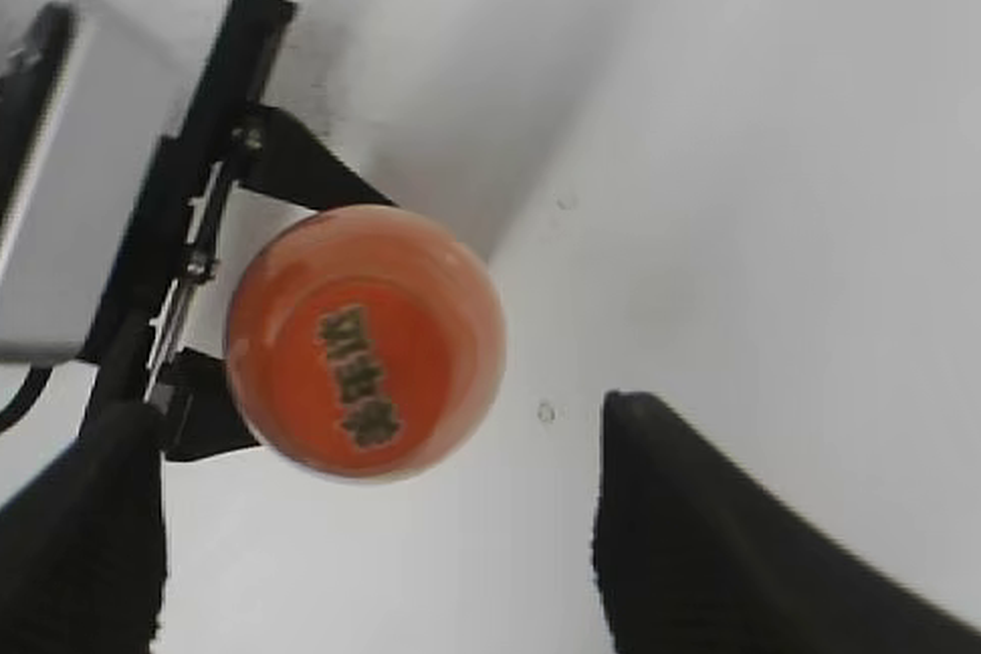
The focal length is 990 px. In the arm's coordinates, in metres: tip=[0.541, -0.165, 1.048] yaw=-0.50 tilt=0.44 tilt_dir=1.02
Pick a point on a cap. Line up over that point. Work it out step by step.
Cap: at (362, 344)
Going straight down, the gripper lands at: (380, 447)
Offset right in the picture ≈ -0.002 m
Offset up in the picture ≈ 0.015 m
Picture right, in the arm's axes = (cos(yaw), sin(yaw)) = (cos(-0.50), sin(-0.50)) = (0.878, -0.479)
Picture up, in the arm's axes = (-sin(yaw), cos(yaw)) = (0.479, 0.878)
Move = offset right · picture right + offset up · picture up = -0.002 · (0.878, -0.479) + 0.015 · (0.479, 0.878) = (0.005, 0.014) m
Goal = tip + move = (0.541, -0.165) + (0.005, 0.014) = (0.546, -0.151) m
Distance to move = √(0.005² + 0.014²) = 0.015 m
Lined up to begin with (within 0.02 m)? 0.015 < 0.02, so yes
